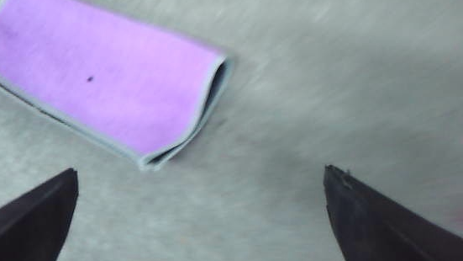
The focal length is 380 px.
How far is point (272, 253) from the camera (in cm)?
24.2
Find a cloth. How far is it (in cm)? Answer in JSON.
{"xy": [135, 85], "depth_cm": 31.5}
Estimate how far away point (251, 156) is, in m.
0.270
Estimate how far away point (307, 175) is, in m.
0.254
